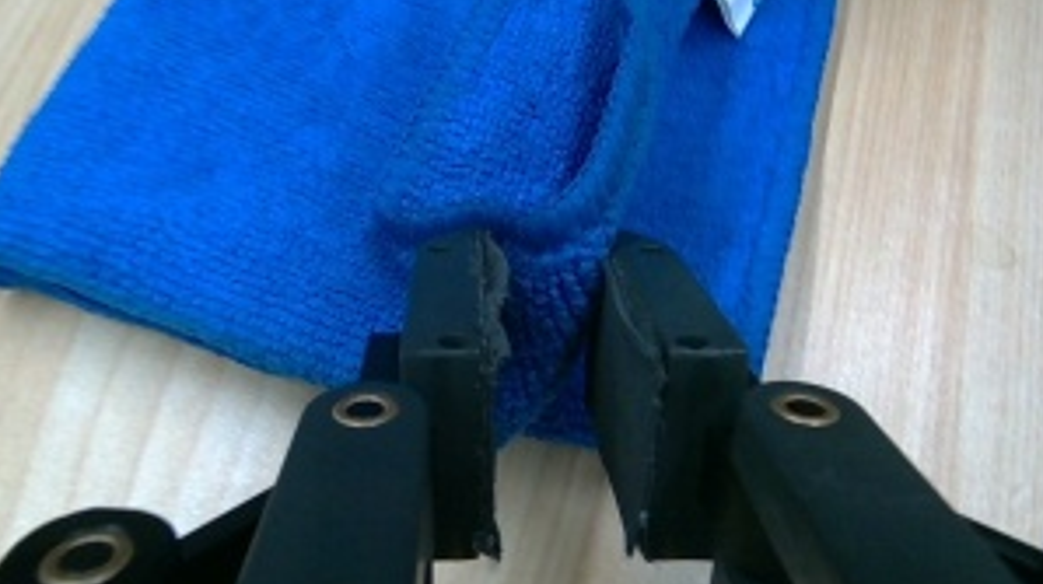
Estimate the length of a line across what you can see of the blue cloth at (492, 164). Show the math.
True size ≈ 15.5 cm
Edges: (8, 164), (803, 164)
Size in pixels = 803 - 8 = 795 px
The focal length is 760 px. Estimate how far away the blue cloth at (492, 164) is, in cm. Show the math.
Distance from the camera = focal length × true size / size in pixels = 760 × 15.5 / 795 = 14.8 cm
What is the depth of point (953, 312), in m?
0.131
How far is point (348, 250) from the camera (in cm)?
13.4
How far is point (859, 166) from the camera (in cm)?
14.5
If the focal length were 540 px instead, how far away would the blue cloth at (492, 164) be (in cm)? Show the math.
Distance from the camera = focal length × true size / size in pixels = 540 × 15.5 / 795 = 10.5 cm
